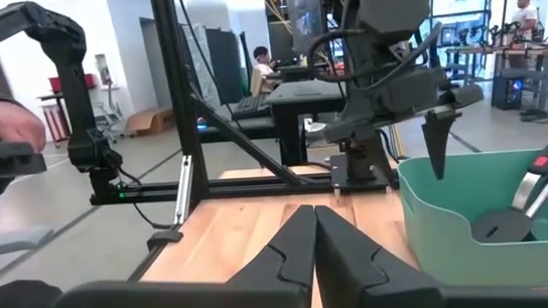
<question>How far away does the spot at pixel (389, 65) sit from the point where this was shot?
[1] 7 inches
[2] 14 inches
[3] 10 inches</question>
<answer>2</answer>
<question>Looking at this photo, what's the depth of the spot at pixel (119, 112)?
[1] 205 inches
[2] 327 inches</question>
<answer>1</answer>
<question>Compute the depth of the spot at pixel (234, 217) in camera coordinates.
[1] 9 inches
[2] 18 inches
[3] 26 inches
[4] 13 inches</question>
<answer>3</answer>
